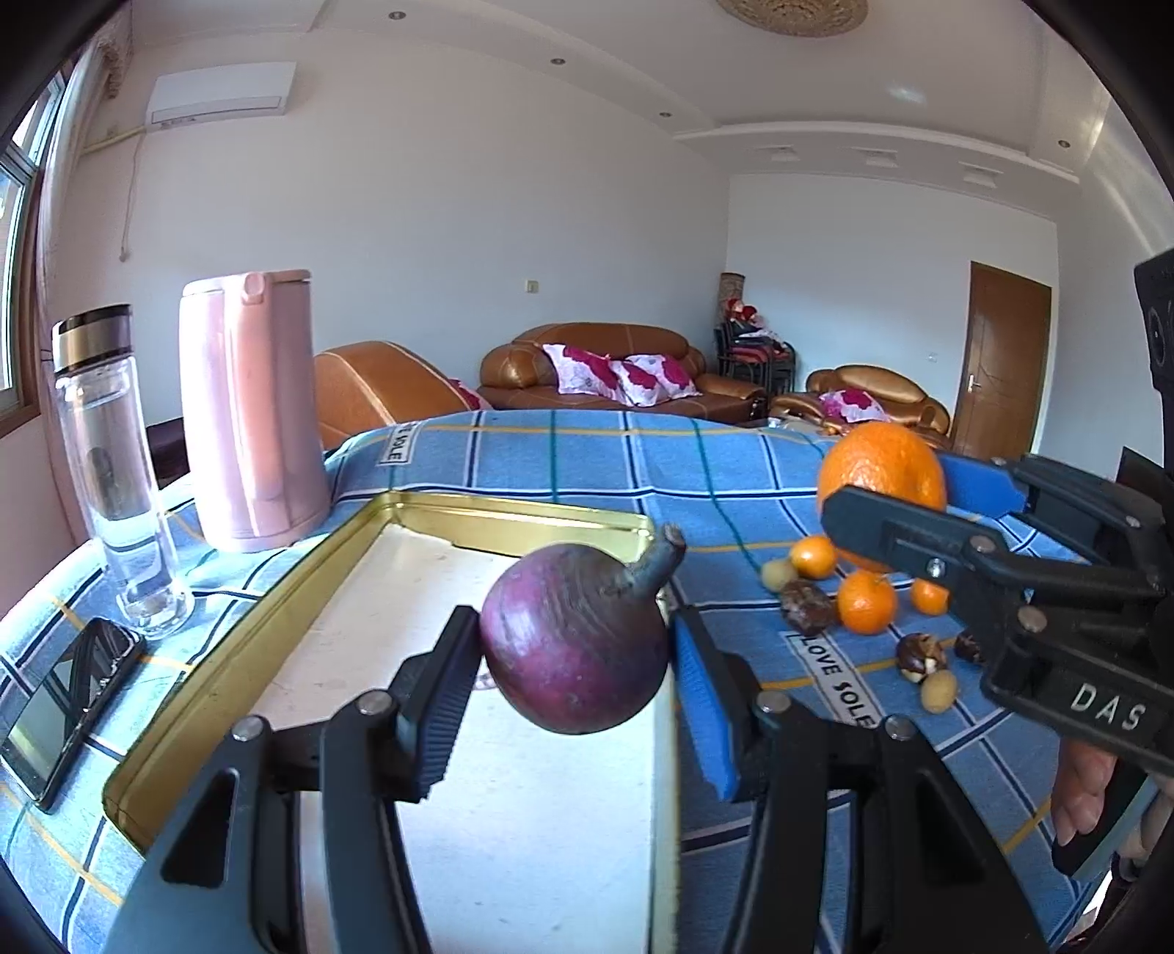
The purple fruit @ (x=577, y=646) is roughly 4 cm across.
